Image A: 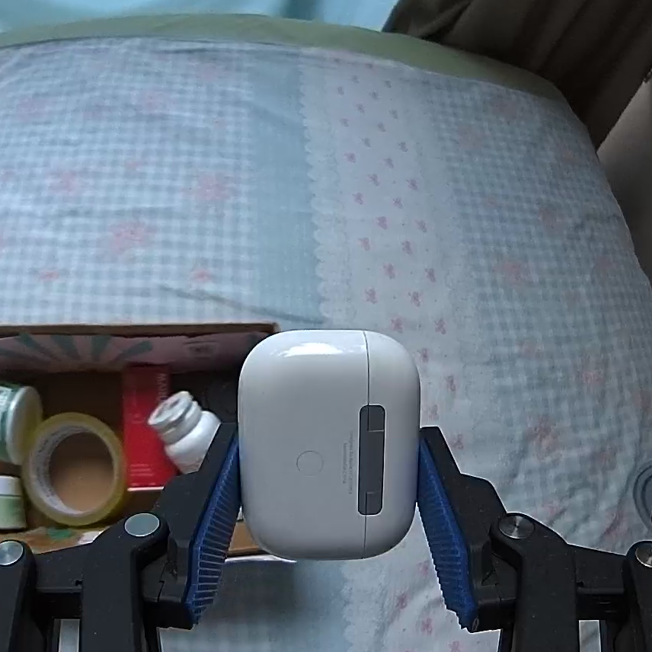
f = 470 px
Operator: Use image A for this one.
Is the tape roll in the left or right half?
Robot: Left.
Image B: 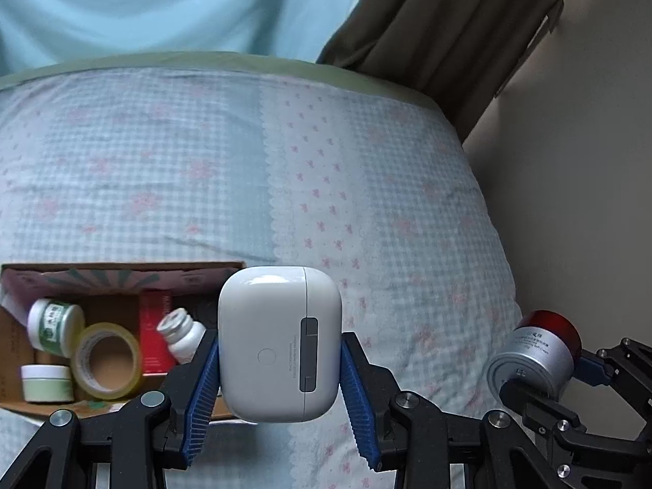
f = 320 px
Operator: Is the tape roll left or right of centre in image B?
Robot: Left.
